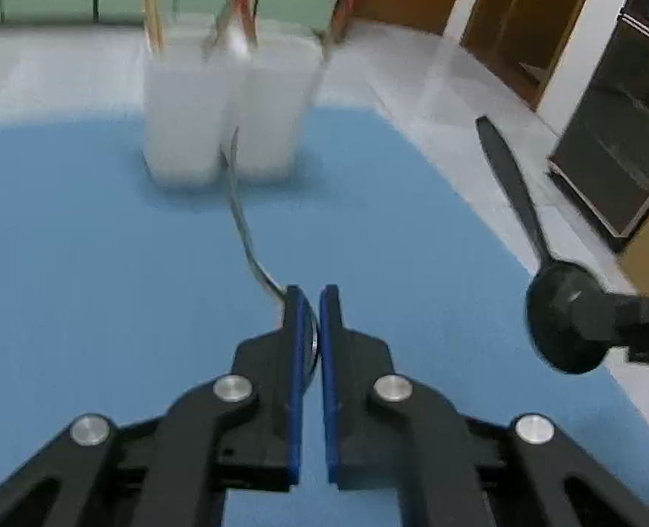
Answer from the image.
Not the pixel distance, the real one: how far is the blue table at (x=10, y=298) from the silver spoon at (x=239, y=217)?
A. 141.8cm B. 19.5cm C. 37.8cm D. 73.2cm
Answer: B
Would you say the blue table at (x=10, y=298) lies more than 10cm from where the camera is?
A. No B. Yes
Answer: B
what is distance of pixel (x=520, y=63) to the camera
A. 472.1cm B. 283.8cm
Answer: B
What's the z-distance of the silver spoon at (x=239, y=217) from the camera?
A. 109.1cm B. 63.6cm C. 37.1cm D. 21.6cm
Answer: C
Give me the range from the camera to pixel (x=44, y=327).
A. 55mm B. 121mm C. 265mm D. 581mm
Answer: C
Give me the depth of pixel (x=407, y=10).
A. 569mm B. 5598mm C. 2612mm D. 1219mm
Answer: C
